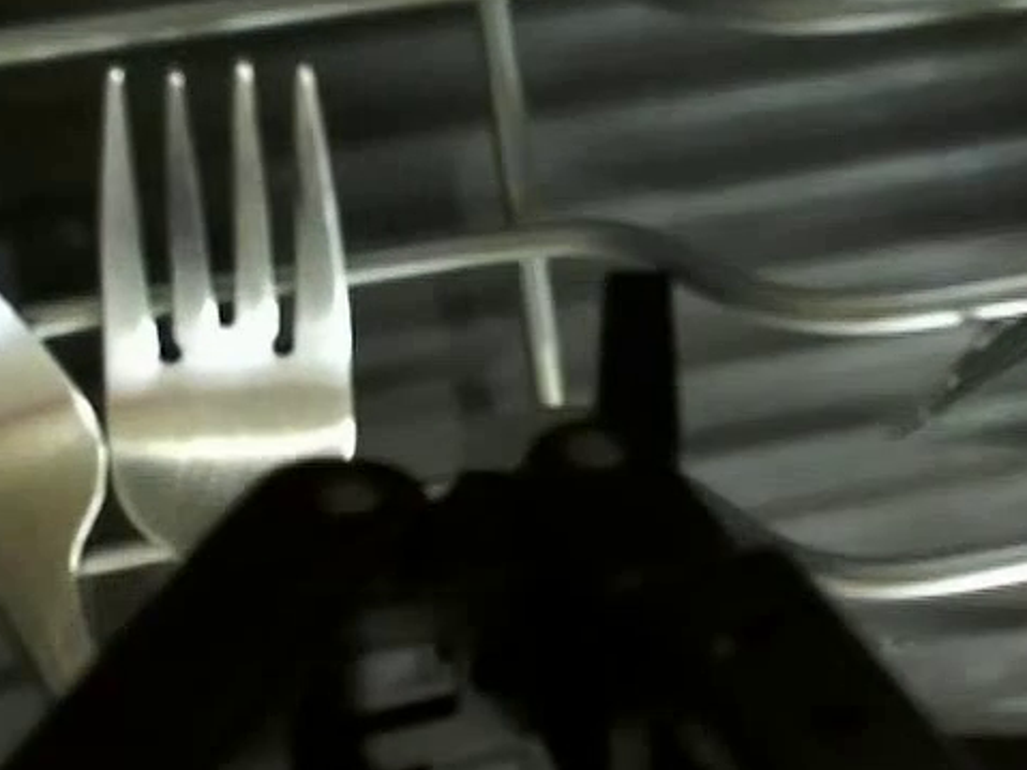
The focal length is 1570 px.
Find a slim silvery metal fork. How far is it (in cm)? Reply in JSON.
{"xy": [228, 408], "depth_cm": 17.6}
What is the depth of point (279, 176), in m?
0.17
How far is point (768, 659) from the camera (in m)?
0.09
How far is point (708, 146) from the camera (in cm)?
18.9
